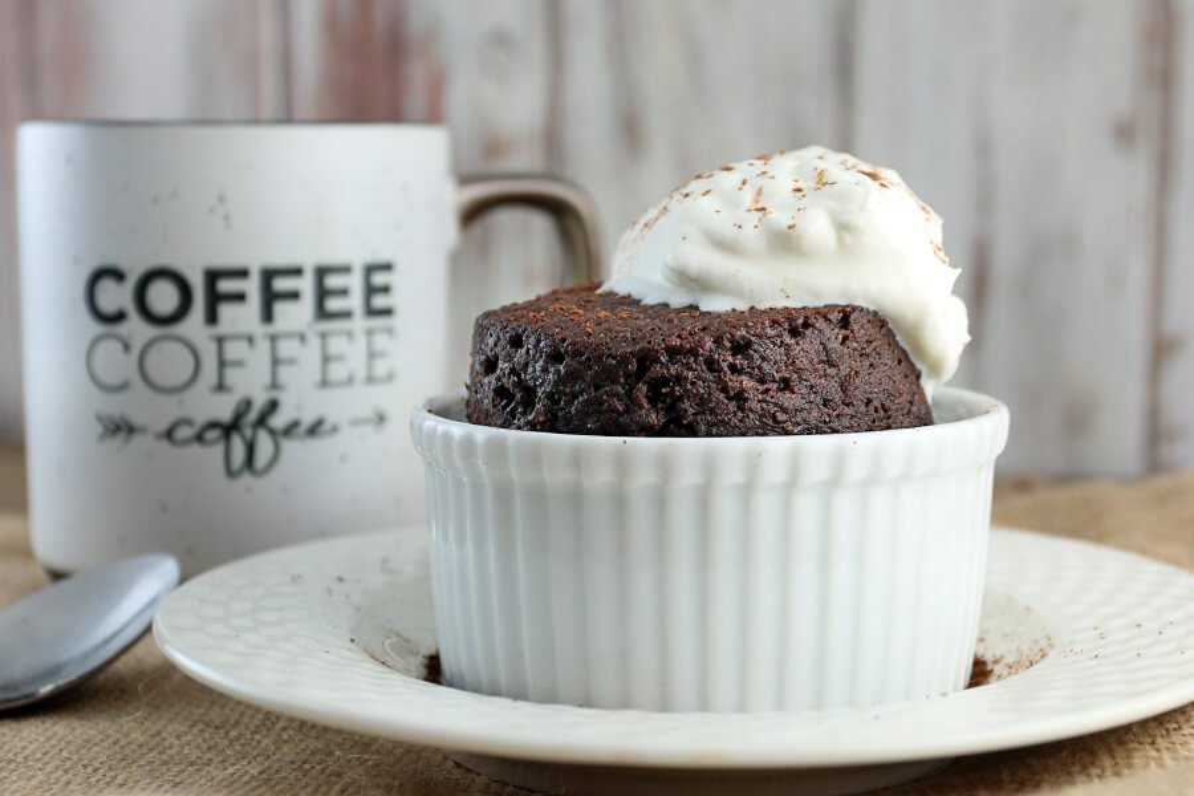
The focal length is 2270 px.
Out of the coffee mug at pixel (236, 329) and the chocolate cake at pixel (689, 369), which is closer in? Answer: The chocolate cake
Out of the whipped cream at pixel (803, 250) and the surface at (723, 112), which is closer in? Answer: The whipped cream at pixel (803, 250)
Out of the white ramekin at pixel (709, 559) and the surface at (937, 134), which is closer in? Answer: The white ramekin at pixel (709, 559)
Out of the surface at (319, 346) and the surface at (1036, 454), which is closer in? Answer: The surface at (319, 346)
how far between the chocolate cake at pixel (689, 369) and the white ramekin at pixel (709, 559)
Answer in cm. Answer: 2.9 centimeters
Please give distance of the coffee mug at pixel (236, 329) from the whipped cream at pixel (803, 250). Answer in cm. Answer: 13.6 centimeters
